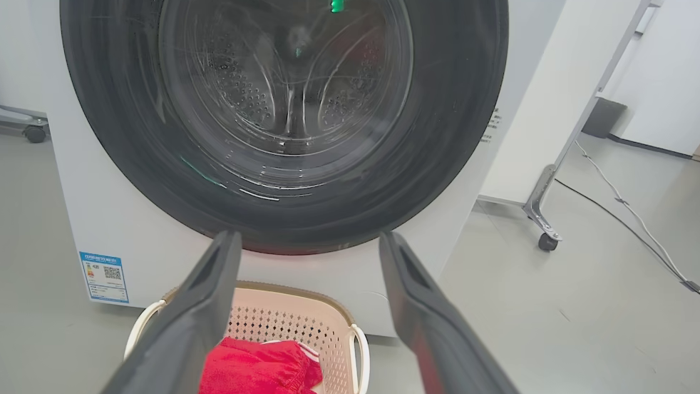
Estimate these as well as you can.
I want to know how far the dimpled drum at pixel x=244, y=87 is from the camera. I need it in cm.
45.4 centimeters.
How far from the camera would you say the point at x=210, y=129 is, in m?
0.436 meters.
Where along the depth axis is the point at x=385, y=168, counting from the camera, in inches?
17.6 inches.
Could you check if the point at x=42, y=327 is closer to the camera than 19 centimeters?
Nope.
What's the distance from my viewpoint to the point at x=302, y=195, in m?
0.457 meters.
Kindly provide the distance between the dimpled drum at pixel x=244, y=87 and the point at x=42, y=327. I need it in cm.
45.3 centimeters.
